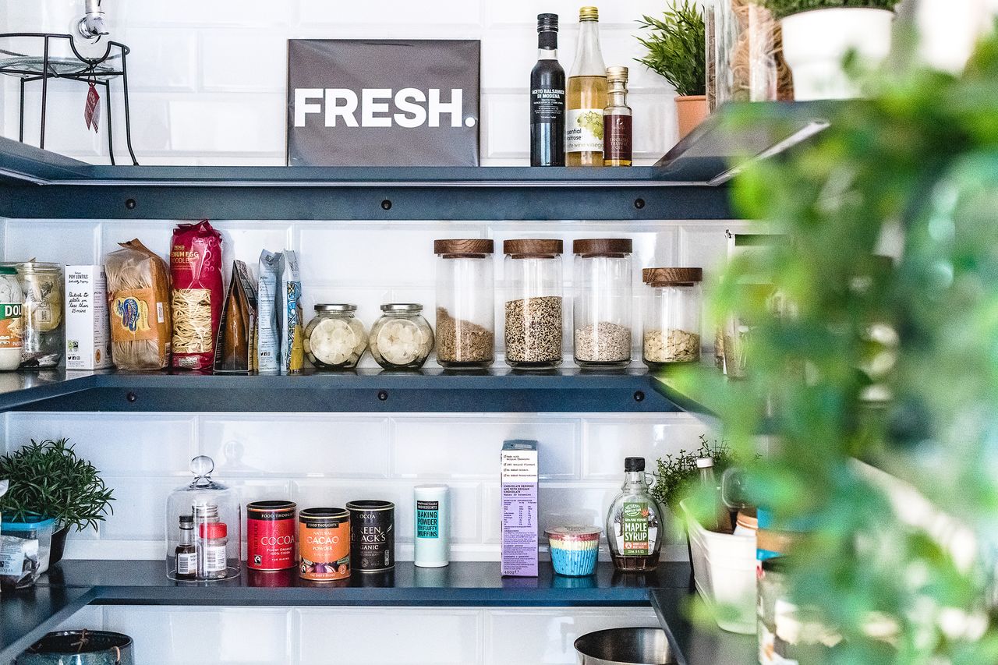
Camera distance of the pasta packet at (196, 294)? Report lengths in m. Number only.
Answer:
2.73
Any idea how wide the balsamic vinegar bottle at (548, 98) is? Report lengths in m. Number only.
Answer:
0.06
Planning a pinch grasp on the pasta packet at (196, 294): how wide is it? Report lengths in m. Number only.
Answer:
0.09
Judging by the image, how wide do you think the glass jar with wooden lid at (465, 302) is? Report lengths in m. Number only.
Answer:
0.10
I need the width of the cardboard box at (519, 508). Report lengths in m. Number only.
Answer:
0.06
Can you estimate how wide the olive oil bottle at (585, 95) actually is? Report lengths in m. Number only.
Answer:
0.07
For the log: distance between the cardboard box at (519, 508) and the pasta packet at (196, 294)? Report lengths in m. Number only.
Answer:
0.68
